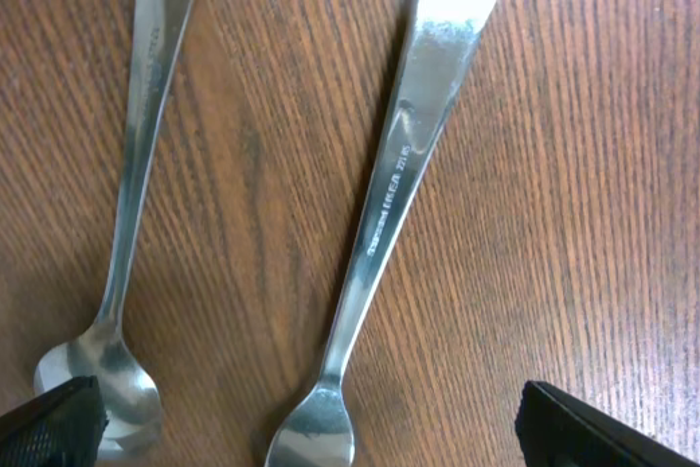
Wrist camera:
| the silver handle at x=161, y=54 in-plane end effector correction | Left 3.7 centimetres and up 6.8 centimetres |
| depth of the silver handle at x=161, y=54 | 11.1 centimetres |
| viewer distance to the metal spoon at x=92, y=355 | 14.1 centimetres |
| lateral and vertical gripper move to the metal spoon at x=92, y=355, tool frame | Left 6.9 centimetres and down 2.1 centimetres |
